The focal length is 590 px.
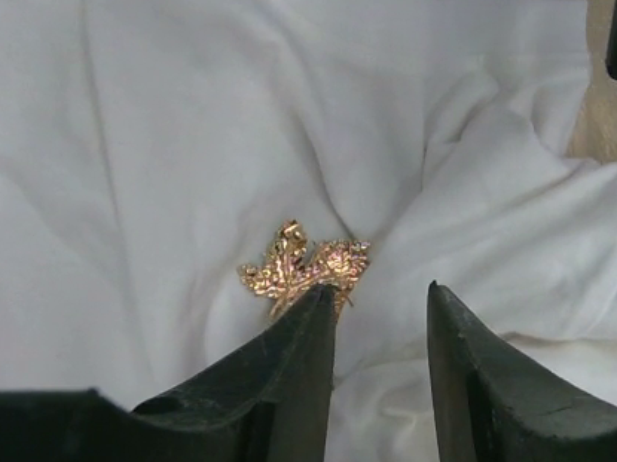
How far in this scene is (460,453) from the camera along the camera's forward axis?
0.274 feet

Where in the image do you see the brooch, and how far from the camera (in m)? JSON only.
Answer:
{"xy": [305, 266], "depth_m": 0.187}

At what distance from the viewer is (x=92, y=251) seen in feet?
0.573

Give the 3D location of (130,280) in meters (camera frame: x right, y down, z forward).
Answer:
(-0.051, 0.014, 0.177)

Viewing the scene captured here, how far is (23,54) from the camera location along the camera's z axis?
167 millimetres

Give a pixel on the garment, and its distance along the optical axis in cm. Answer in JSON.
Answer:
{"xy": [91, 85], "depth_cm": 17.1}

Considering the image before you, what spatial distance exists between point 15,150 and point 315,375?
11.2 centimetres

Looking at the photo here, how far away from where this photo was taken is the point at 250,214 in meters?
0.183

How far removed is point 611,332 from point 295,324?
0.101 m

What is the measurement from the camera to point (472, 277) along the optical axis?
17.3cm

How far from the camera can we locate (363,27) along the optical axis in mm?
183

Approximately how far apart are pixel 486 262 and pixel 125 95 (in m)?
0.116

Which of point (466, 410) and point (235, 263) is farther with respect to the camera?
point (235, 263)

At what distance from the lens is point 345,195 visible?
189 millimetres

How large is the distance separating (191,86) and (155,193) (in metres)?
0.033

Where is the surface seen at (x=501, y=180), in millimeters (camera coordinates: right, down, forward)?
(60, -16, 176)

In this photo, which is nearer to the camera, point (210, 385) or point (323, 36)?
point (210, 385)

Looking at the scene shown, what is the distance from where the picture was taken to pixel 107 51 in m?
0.171
